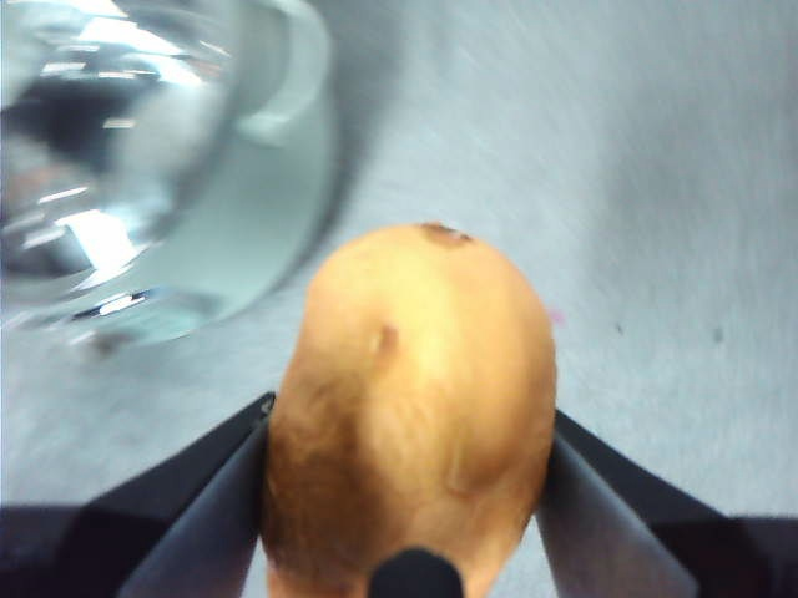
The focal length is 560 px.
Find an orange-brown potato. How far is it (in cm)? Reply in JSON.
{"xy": [412, 426], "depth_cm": 8.4}
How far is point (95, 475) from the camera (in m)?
0.415
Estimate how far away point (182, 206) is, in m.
0.264
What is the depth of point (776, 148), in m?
0.327
